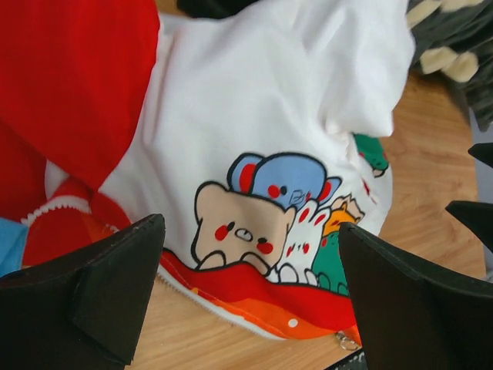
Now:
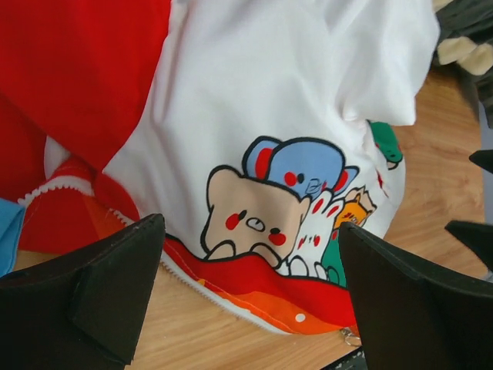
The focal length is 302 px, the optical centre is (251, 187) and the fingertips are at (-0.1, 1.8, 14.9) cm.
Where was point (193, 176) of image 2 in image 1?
[181, 192]
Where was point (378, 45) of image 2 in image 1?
[352, 63]
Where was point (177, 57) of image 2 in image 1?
[164, 85]
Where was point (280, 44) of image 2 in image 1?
[260, 67]
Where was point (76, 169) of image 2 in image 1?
[74, 189]
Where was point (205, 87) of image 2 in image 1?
[190, 111]
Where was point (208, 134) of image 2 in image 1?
[194, 153]
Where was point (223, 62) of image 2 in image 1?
[207, 87]
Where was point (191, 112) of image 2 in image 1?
[178, 134]
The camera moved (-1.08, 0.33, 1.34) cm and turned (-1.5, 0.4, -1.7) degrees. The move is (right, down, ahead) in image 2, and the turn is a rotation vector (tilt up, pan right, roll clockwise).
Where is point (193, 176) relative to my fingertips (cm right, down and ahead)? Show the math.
In image 1: (181, 192)
Lens distortion: small
With the camera's turn undone = (181, 192) rotated by (1.5, -0.4, 1.7) degrees = (179, 182)
Shift in x = 179 − 193 = -14 px
Pixels from centre = 179 − 251 = -72 px
Depth = (focal length × move right − pixels from centre × move ahead) / shift = (302 × (-1.08) − (-72) × 1.34) / (-14) = (-326.16 − (-96.48)) / (-14) = -229.68 / (-14) = 16.4 cm
Right of the camera = (x − centre x) × depth / focal length = (193 − 251) × 16.4 / 302 = -3.1 cm
Down from the camera = (y − centre y) × depth / focal length = (176 − 187) × 16.4 / 302 = -0.6 cm
From the fingertips = (right, down, depth) − fingertips = (-3.1, -0.6, 16.4) − (-0.1, 1.8, 14.9) = (-3.0, -2.4, 1.5) cm
Between the fingers? no
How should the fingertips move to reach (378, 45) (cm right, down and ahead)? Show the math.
In image 1: (352, 63)
Lens distortion: small
With the camera's turn undone = (352, 63) rotated by (1.5, -0.4, 1.7) degrees = (355, 57)
Shift in x = 355 − 378 = -23 px
Pixels from centre = 355 − 251 = 104 px
Depth = (focal length × move right − pixels from centre × move ahead) / shift = (302 × (-1.08) − 104 × 1.34) / (-23) = (-326.16 − 139.36) / (-23) = -465.52 / (-23) = 20.2 cm
Right of the camera ≈ 8.6 cm
Down from the camera ≈ -9.7 cm
From the fingertips = (right, down, depth) − fingertips = (8.6, -9.7, 20.2) − (-0.1, 1.8, 14.9) = (8.7, -11.5, 5.3) cm
Between the fingers? no
